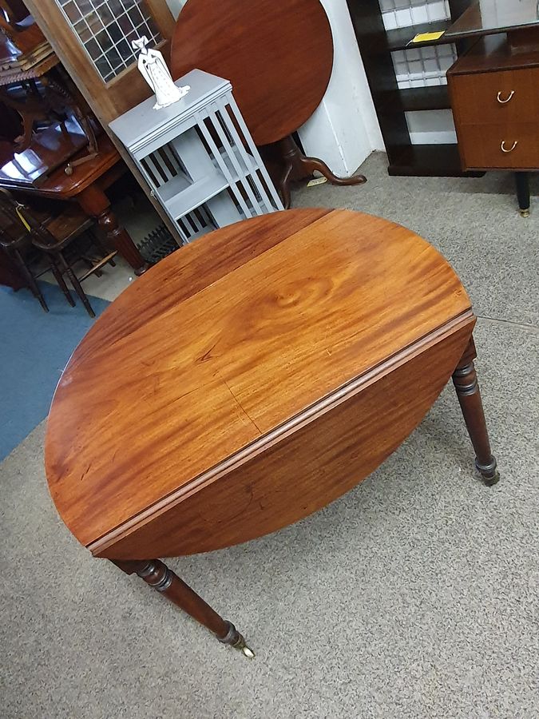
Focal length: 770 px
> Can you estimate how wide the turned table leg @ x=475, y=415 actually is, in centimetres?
6
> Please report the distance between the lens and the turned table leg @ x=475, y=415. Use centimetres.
228
